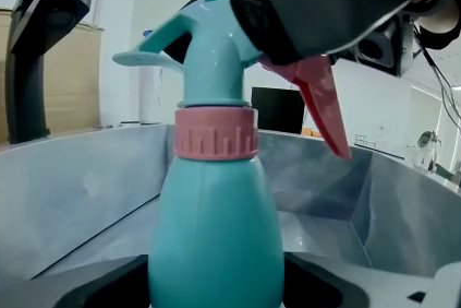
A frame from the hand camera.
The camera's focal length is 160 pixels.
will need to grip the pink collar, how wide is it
0.9 inches

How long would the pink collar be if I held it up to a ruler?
1.5 inches

